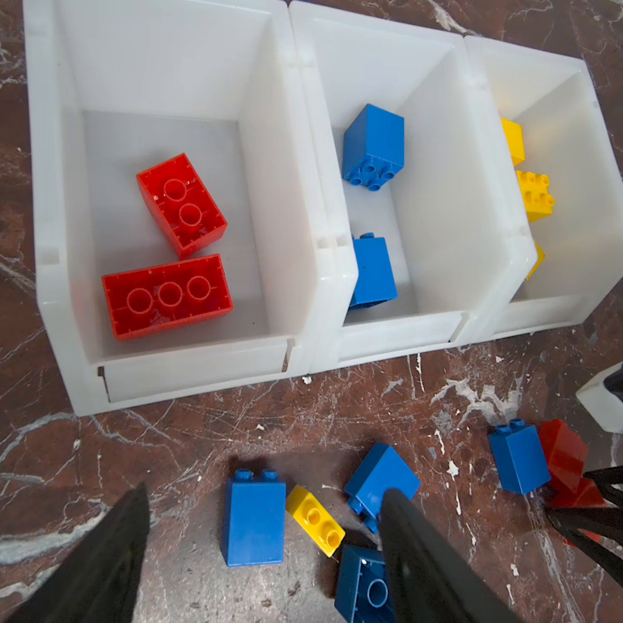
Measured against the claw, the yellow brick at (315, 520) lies right.
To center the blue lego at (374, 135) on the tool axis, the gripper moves 78 millimetres to the right and 80 millimetres up.
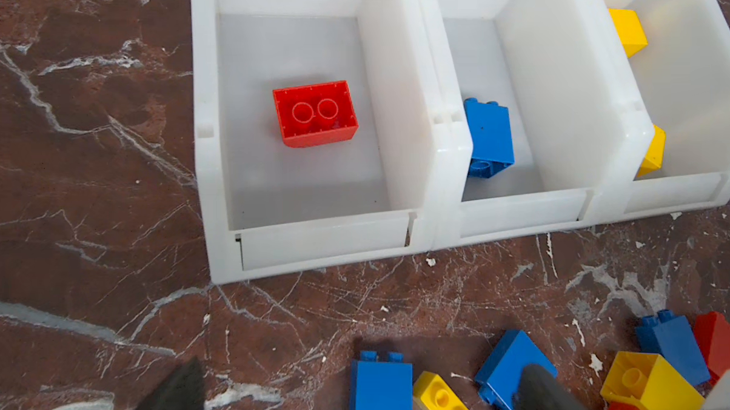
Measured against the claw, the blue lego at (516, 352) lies right.
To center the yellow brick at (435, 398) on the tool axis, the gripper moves 41 millimetres to the right and 117 millimetres down.
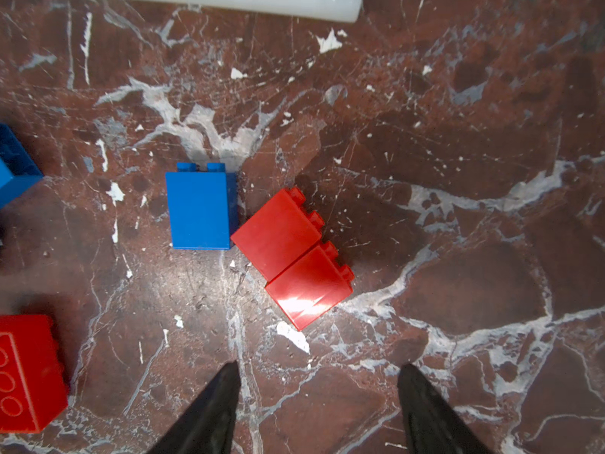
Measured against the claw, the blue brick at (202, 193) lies left.
